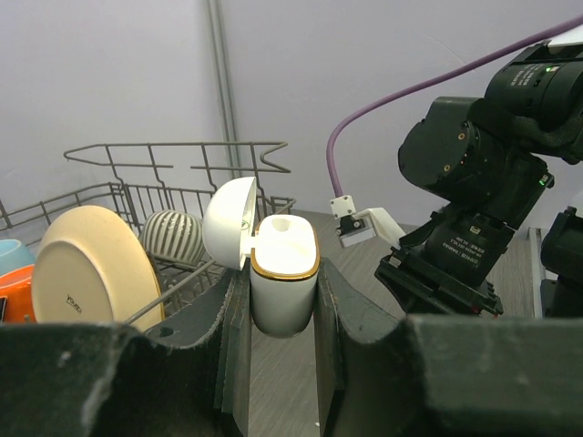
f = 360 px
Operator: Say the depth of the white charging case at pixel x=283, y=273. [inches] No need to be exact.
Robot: 4 inches
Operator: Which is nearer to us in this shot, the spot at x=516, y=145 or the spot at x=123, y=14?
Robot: the spot at x=516, y=145
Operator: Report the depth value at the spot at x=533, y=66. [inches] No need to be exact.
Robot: 10 inches
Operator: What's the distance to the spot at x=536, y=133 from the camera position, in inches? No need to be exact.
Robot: 10 inches
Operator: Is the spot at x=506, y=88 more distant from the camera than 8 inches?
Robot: yes
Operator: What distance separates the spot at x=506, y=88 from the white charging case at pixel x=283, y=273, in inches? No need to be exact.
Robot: 10 inches
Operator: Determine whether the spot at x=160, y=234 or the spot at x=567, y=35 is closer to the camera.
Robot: the spot at x=567, y=35
